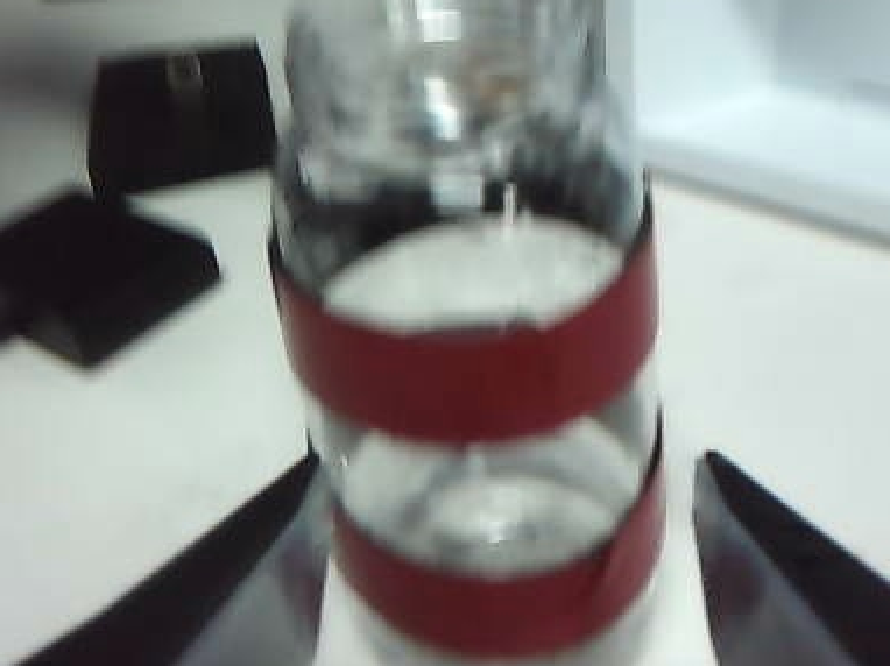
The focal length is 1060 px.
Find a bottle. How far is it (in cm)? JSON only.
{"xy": [467, 275], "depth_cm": 14.9}
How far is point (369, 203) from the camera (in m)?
0.149
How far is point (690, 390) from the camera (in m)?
0.267
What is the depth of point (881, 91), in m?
0.331
